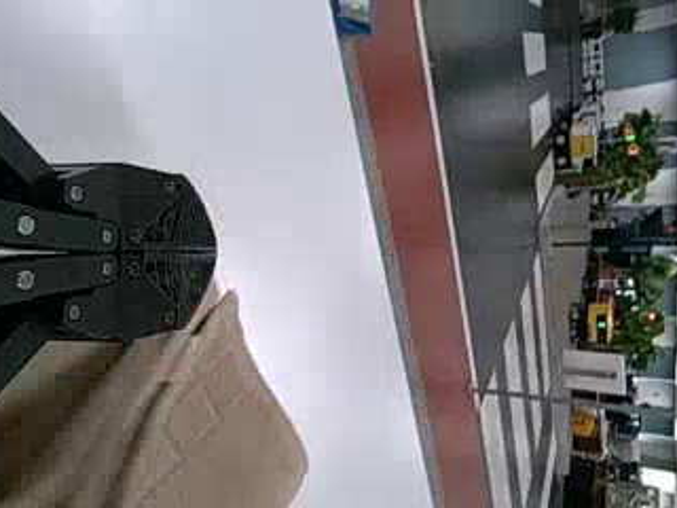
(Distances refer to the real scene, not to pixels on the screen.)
est. distance the spot at pixel column 532, row 34 to the spot at pixel column 673, row 227: 3.33 m.
est. distance the spot at pixel column 45, row 102 to the towel at column 206, row 422: 0.19 m.
est. distance the spot at pixel column 187, row 367 to the spot at pixel column 424, row 305: 2.59 m.
